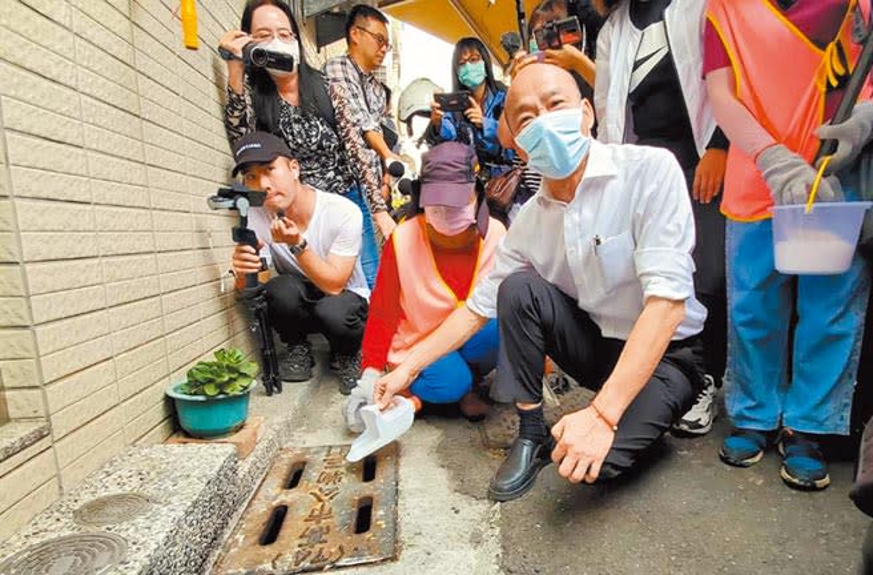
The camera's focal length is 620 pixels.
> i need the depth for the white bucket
Around 146 centimeters.
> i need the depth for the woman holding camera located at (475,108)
Around 266 centimeters.
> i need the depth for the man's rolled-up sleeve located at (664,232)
Around 146 centimeters.
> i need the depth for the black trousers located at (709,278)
Around 190 centimeters.
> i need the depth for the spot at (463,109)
Around 263 centimeters.
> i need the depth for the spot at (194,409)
Around 171 centimeters.
